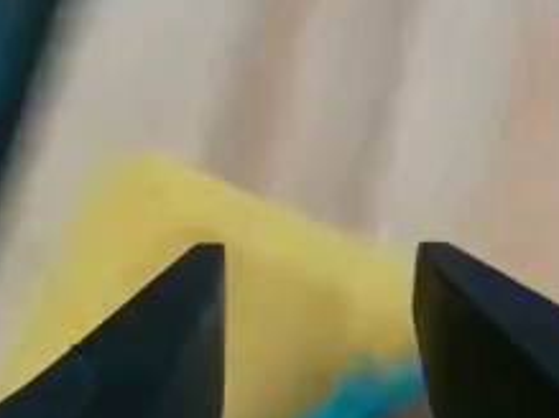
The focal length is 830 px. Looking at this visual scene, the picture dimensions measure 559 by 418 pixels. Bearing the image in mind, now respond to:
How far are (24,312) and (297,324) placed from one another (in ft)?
0.33

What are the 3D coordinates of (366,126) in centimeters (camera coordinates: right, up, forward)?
(3.3, 3.3, 32.1)

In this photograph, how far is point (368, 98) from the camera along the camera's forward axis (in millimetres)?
323

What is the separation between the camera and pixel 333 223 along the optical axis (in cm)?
31.5

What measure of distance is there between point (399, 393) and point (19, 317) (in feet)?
0.47

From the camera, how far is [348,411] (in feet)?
0.99

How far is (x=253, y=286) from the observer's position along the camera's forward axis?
31.2 cm

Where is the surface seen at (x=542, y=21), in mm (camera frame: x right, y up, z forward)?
(104, 75, 327)

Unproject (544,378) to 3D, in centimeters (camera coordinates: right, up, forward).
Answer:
(2.3, -1.5, 7.3)

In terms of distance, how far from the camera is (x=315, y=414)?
30.4cm

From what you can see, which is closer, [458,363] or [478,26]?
[458,363]

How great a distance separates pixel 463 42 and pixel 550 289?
3.96 inches

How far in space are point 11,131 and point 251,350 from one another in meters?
0.13

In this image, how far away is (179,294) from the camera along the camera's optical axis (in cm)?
8.8

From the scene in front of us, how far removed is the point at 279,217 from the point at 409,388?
7.8 centimetres

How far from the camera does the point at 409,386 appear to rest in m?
0.30

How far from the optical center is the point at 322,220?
0.32 m

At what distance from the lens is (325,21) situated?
32.8cm

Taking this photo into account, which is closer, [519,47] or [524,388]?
[524,388]

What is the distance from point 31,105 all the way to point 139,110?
4.3cm
